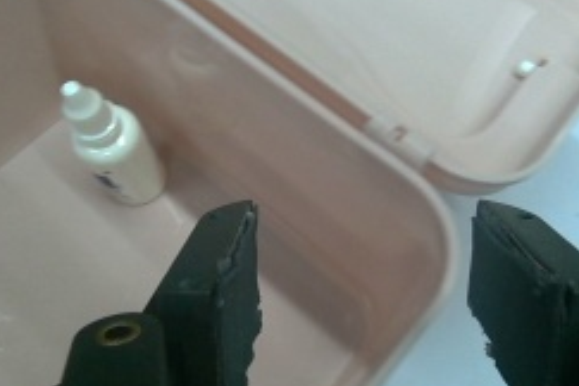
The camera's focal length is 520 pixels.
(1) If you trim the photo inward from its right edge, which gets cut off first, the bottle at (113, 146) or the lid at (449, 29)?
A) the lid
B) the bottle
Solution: A) the lid
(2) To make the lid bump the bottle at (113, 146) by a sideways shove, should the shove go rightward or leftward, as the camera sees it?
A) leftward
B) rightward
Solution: A) leftward
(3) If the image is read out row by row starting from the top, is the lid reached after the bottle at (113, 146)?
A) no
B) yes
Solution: A) no
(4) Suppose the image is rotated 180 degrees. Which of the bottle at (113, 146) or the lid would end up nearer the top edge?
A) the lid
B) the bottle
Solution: B) the bottle
